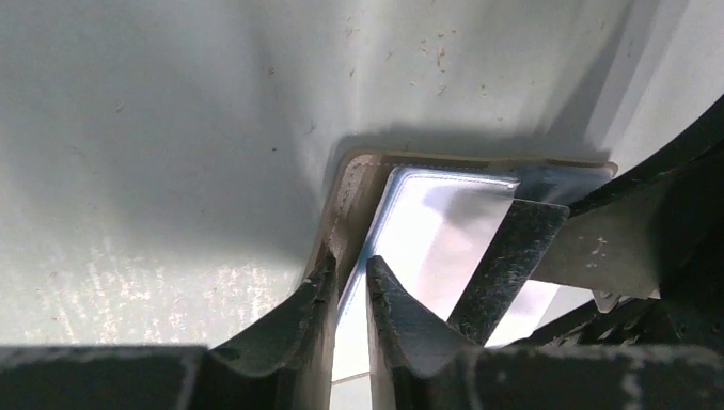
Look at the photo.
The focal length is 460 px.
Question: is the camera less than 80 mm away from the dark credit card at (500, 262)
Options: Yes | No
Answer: No

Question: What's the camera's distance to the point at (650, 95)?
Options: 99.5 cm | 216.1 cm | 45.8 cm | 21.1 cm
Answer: 21.1 cm

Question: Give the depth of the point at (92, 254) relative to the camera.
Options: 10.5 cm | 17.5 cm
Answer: 10.5 cm

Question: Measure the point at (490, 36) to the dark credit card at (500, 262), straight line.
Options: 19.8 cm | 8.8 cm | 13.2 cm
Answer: 8.8 cm

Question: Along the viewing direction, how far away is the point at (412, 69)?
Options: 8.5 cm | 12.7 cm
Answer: 12.7 cm

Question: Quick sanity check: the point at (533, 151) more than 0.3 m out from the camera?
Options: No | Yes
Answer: No

